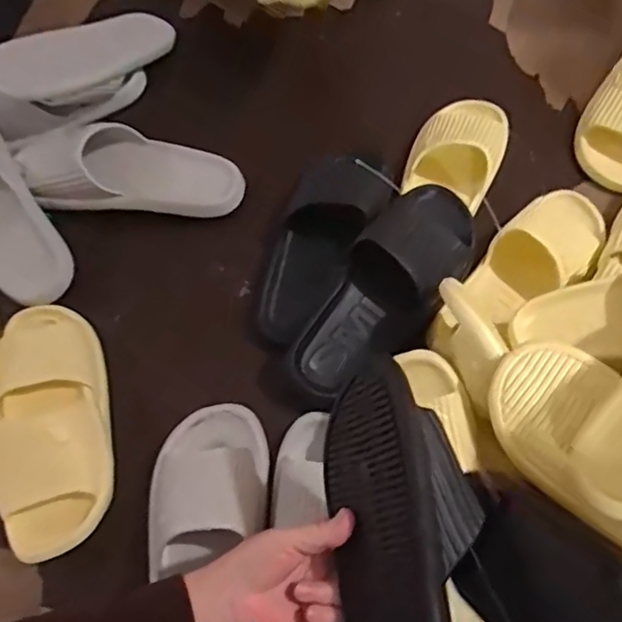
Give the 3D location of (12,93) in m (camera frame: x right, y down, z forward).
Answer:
(-0.356, -0.258, 0.769)

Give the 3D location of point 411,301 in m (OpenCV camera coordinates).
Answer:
(0.100, -0.009, 0.619)

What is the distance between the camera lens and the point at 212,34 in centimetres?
86.8

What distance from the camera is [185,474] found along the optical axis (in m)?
0.603

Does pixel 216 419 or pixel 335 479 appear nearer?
pixel 335 479

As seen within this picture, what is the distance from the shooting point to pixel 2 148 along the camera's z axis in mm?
827

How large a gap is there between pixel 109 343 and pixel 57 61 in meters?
0.367

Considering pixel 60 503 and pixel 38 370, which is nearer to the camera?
pixel 60 503

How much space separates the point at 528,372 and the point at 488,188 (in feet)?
0.970

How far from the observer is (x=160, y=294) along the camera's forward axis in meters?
0.722

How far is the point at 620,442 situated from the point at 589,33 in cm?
63.3

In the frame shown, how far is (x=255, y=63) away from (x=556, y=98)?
40.4cm

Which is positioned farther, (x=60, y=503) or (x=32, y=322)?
(x=32, y=322)

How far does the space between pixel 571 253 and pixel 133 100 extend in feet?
1.916

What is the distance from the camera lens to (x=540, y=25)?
85.5 centimetres

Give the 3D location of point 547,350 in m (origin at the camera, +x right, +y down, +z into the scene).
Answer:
(0.197, 0.034, 0.512)

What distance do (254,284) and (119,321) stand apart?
15.7 cm

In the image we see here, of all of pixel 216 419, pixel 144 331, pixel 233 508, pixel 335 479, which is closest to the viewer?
pixel 335 479

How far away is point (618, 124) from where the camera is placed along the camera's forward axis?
74.4 centimetres

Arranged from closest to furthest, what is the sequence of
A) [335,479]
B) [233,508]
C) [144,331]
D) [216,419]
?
1. [335,479]
2. [233,508]
3. [216,419]
4. [144,331]

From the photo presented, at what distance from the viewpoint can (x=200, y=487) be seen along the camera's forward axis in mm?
581

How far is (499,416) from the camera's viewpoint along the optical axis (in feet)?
1.667

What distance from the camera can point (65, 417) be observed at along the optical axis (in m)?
0.597
